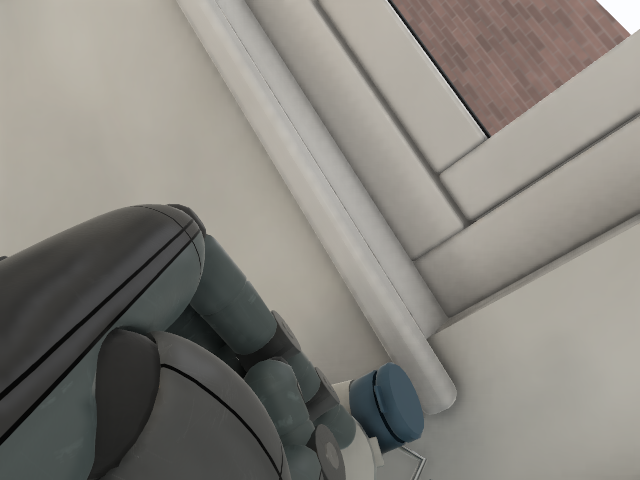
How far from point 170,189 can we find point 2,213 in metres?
0.288

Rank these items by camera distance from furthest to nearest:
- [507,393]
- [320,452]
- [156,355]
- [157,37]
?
[157,37], [507,393], [320,452], [156,355]

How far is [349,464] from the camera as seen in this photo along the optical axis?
0.227 meters

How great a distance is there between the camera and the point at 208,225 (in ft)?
1.315

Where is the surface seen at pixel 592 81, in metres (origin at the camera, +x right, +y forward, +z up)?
(0.180, 0.306, 0.105)

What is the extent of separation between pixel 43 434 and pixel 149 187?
397mm

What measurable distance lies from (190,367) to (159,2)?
41.4cm

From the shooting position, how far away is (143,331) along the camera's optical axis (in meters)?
0.095

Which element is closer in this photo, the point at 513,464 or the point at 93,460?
the point at 93,460

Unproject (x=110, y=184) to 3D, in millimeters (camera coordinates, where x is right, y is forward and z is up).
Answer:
(-208, 460, 55)

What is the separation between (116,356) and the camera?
3.19 inches

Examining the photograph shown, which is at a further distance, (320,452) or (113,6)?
(113,6)

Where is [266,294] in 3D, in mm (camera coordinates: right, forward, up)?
(-43, 376, -44)

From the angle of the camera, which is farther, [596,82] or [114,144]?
[114,144]

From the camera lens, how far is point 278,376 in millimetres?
145

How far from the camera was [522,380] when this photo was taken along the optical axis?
0.285 m

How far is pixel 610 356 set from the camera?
26.1 cm

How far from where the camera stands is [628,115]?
0.299 meters

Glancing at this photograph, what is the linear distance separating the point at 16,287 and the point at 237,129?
317mm

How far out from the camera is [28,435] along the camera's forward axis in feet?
0.201

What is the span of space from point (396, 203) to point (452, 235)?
0.166 ft

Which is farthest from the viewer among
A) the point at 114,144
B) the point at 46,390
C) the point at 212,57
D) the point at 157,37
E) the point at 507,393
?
the point at 114,144

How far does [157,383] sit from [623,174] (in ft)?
1.033
